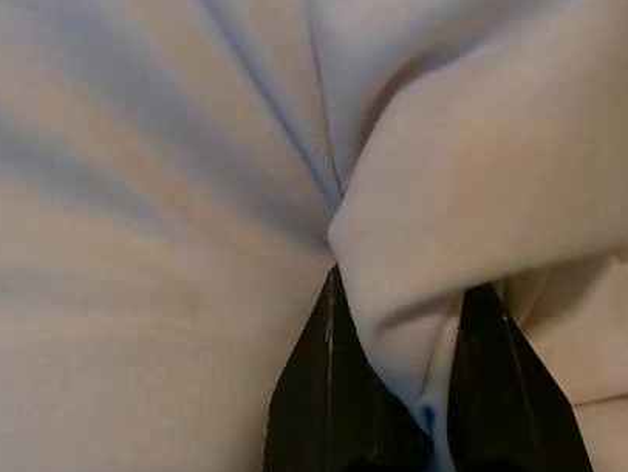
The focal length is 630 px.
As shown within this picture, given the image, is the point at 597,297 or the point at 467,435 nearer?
the point at 467,435

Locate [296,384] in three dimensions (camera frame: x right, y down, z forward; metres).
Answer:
(-0.002, 0.017, 0.072)

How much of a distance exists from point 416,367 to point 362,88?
0.034 metres

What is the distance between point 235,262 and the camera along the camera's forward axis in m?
0.090

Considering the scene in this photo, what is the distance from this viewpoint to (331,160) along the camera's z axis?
87mm

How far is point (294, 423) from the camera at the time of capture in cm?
6.9

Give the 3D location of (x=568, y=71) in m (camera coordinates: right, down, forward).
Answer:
(0.028, -0.018, 0.066)

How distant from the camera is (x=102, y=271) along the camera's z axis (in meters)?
0.085

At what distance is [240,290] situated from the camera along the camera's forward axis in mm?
89

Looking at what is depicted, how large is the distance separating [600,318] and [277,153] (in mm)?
58

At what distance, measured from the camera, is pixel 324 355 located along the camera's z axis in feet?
0.233

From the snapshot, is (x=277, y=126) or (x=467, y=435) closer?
(x=467, y=435)

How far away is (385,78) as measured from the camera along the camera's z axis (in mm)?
76

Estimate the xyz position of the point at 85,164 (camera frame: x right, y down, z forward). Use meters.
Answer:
(-0.031, -0.010, 0.086)

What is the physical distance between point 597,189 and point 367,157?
0.092ft

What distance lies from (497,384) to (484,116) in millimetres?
29

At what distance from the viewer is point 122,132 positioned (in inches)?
3.44

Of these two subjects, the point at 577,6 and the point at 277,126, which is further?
the point at 277,126

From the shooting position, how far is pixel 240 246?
0.299ft
